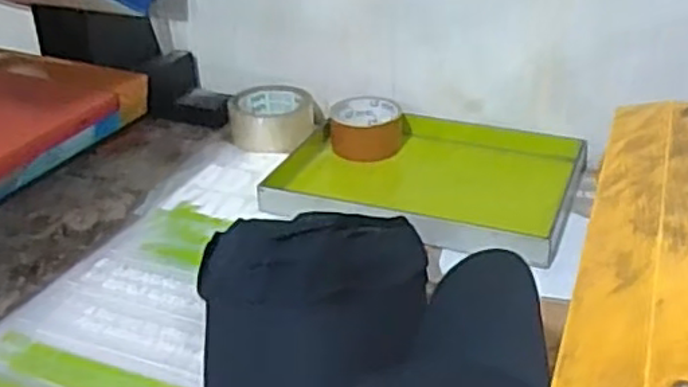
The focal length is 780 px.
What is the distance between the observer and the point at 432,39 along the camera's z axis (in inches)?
34.29

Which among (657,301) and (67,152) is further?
(67,152)

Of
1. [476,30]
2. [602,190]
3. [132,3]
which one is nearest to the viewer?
[602,190]

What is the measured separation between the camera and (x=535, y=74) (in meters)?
0.841

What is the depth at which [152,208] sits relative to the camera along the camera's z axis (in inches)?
32.34

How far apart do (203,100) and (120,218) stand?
204mm

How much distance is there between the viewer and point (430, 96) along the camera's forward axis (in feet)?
2.965

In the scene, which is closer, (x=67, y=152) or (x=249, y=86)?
(x=67, y=152)

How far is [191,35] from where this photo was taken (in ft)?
3.286

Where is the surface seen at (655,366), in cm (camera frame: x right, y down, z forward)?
(12.8, 7.1, 31.5)

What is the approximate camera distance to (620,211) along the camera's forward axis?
1.438ft

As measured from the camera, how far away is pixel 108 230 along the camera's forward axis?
2.594 feet

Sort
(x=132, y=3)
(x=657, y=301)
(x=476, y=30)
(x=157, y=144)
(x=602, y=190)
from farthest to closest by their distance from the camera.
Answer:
(x=157, y=144), (x=476, y=30), (x=132, y=3), (x=602, y=190), (x=657, y=301)

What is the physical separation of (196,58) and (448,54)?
337mm

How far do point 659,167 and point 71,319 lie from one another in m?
0.481

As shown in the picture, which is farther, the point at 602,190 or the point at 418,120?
the point at 418,120

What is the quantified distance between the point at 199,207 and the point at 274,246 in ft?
0.950

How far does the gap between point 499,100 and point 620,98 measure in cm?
13.4

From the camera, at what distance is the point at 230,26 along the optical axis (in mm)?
971

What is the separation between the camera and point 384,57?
0.906m

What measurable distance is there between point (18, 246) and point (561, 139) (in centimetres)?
56.9

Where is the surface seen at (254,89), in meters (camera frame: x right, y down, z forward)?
(-0.110, -0.130, 0.975)

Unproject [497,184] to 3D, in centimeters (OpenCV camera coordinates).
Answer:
(17.0, -1.0, 85.1)
